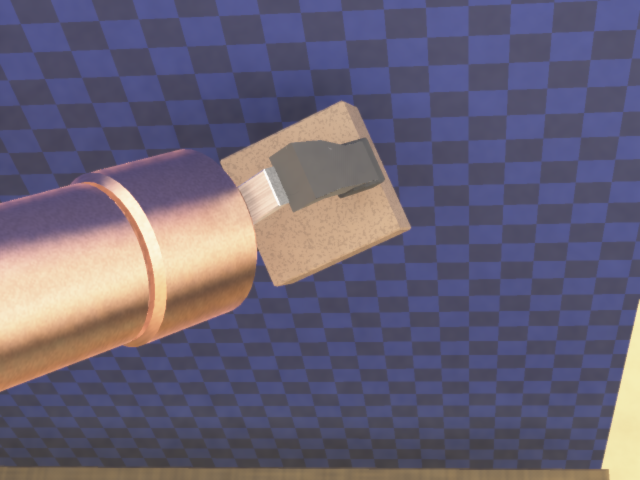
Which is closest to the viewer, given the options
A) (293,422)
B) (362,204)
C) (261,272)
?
(362,204)

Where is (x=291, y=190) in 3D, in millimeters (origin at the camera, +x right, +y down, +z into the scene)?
(-11, -19, 454)

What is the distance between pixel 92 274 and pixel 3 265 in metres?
0.03

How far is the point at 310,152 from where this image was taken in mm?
453

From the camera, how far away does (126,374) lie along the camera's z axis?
801 millimetres

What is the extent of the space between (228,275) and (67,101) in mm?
162

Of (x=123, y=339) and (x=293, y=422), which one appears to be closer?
(x=123, y=339)

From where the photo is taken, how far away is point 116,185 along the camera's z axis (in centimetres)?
44.0

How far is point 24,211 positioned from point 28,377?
5.9 cm

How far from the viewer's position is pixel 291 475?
2.576 ft

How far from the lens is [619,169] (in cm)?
58.8

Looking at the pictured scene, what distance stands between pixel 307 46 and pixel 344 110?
0.04 metres

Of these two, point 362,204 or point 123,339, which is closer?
point 123,339

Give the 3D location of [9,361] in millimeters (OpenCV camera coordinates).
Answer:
(-106, 42, 398)

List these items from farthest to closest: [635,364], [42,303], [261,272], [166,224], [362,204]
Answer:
[635,364], [261,272], [362,204], [166,224], [42,303]

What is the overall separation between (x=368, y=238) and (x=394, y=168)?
3.61 inches

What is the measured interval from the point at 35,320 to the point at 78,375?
0.42 m

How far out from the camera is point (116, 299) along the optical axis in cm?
42.3

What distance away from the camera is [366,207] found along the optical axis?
51.4 cm

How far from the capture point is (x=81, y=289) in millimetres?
411

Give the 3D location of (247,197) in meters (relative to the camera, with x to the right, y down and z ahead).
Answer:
(-0.029, -0.017, 0.465)

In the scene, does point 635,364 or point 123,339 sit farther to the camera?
point 635,364

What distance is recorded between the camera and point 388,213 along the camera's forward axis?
51.2 centimetres
